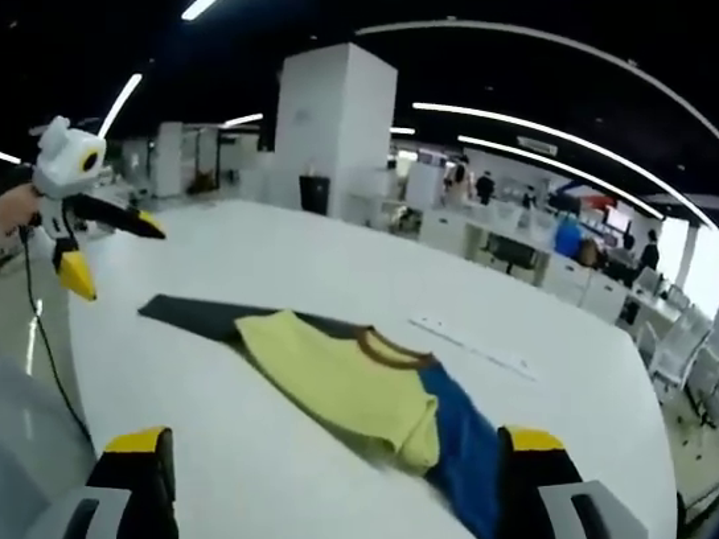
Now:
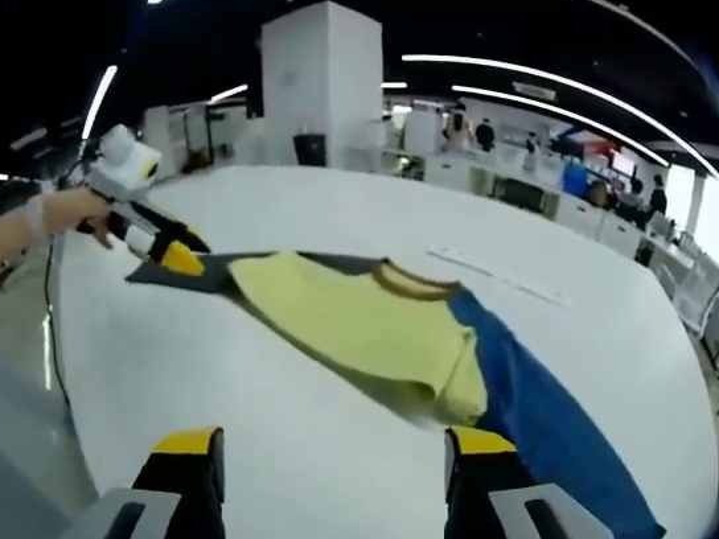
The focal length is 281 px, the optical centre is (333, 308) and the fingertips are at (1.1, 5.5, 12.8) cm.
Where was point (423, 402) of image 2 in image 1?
[387, 454]
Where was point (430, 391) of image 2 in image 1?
[391, 447]
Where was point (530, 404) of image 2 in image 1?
[474, 464]
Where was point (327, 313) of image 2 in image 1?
[315, 373]
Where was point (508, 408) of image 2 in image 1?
[453, 465]
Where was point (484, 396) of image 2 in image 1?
[436, 453]
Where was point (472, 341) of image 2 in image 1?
[433, 407]
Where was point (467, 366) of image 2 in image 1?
[425, 428]
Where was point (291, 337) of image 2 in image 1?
[284, 389]
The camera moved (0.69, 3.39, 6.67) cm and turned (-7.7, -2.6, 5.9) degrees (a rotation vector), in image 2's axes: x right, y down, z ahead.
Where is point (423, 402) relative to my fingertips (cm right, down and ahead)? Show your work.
Match in image 1: (387, 454)
Lens distortion: too large to triangulate
Depth ≈ 23.2 cm
Right of the camera ≈ 8.1 cm
Down from the camera ≈ 8.5 cm
From the fingertips = (right, down, depth) − fingertips = (8.1, 8.5, 23.2) − (1.1, 5.5, 12.8) = (7.0, 3.0, 10.4) cm
Is that point where the fingertips would close? no
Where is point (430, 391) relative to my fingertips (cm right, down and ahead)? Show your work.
Match in image 1: (391, 447)
Lens distortion: too large to triangulate
Depth ≈ 24.1 cm
Right of the camera ≈ 9.0 cm
Down from the camera ≈ 7.8 cm
From the fingertips = (right, down, depth) − fingertips = (9.0, 7.8, 24.1) − (1.1, 5.5, 12.8) = (7.9, 2.3, 11.3) cm
Is that point where the fingertips would close? no
